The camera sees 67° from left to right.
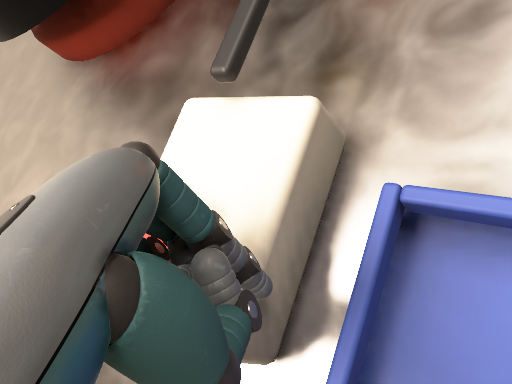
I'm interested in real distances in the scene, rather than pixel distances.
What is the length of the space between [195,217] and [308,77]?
7.89 inches

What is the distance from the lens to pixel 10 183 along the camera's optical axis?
1.780ft

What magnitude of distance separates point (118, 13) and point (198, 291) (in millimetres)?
477

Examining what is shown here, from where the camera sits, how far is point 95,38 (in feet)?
1.688

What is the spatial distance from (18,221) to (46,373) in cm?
3.9

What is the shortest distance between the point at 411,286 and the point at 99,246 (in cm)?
16.3

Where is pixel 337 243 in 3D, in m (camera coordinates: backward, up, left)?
(-0.244, -0.032, -0.051)

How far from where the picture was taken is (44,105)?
58.4 centimetres

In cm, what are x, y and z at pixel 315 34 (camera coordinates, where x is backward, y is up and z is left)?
(-32.7, 13.3, -5.0)

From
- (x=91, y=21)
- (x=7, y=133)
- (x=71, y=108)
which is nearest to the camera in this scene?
(x=91, y=21)

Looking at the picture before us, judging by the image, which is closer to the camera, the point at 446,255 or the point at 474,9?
the point at 446,255

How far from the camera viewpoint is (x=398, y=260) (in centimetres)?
20.8

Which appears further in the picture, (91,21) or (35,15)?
(91,21)

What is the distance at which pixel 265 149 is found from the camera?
0.232 meters

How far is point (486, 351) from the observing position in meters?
0.173

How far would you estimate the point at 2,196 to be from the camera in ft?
1.773

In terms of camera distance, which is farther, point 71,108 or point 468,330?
point 71,108

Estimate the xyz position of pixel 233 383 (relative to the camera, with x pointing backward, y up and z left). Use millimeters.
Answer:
(-117, -58, 7)

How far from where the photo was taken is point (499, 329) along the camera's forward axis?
0.173m

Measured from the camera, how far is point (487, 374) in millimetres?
170

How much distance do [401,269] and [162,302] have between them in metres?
0.150

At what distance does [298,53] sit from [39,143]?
1.323ft

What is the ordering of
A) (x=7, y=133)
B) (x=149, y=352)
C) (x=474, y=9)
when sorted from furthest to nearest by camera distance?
(x=7, y=133) > (x=474, y=9) > (x=149, y=352)
